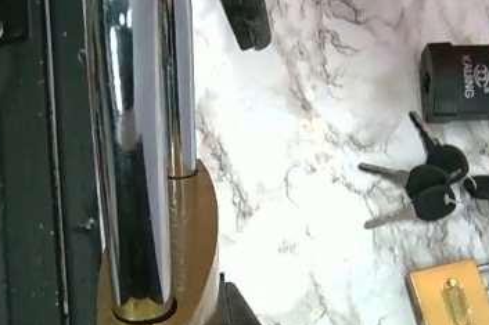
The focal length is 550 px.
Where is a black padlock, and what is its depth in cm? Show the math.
Position in the image: (459, 73)
Edge pixels: (486, 46), (486, 119)
Size in the image = 119 - 46 = 73 px
Actual size ≈ 5.3 cm
Distance = focal length * actual size / size in the image = 550 * 5.3 / 73 = 39.9 cm
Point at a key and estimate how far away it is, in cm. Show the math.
Position in the image: (435, 202)
Edge pixels: (370, 229), (453, 195)
Size in the image = sqrt((453 - 370)^2 + (229 - 195)^2) = 90 px
Actual size ≈ 6.1 cm
Distance = focal length * actual size / size in the image = 550 * 6.1 / 90 = 37.3 cm
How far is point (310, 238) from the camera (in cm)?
40.1
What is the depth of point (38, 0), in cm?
47.6
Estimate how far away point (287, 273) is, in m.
0.398
